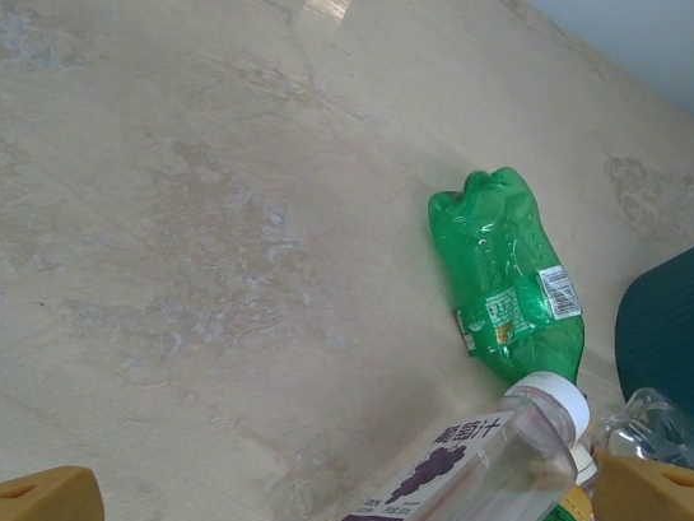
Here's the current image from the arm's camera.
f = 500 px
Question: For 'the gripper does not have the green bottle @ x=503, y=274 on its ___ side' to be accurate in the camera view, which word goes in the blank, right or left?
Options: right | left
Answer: left

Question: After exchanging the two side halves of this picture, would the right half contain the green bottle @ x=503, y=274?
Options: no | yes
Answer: no

